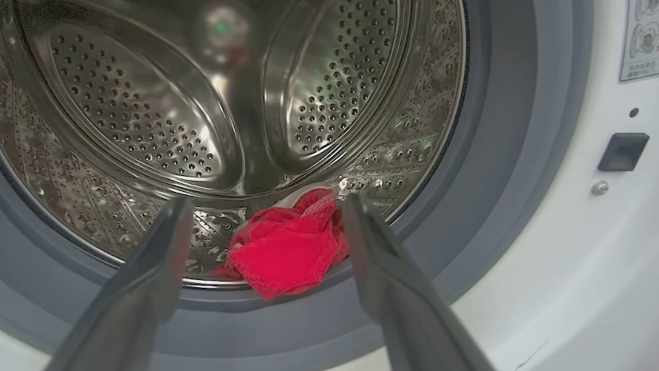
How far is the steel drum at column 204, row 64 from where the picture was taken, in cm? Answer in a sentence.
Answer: Seen from the camera, the steel drum at column 204, row 64 lies at a depth of 48.1 cm.
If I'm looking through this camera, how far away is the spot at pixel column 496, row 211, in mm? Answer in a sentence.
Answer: From where the picture was taken, the spot at pixel column 496, row 211 is about 227 mm away.
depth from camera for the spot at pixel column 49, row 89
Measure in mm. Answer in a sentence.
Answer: In this image, the depth of the spot at pixel column 49, row 89 is roughly 433 mm.
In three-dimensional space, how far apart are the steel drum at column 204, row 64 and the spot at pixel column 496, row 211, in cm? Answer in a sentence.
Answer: The straight-line distance between the steel drum at column 204, row 64 and the spot at pixel column 496, row 211 is 39.4 cm.
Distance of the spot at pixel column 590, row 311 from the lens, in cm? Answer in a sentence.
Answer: The camera sees the spot at pixel column 590, row 311 at a depth of 27.1 cm.
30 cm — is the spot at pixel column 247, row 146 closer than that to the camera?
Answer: no
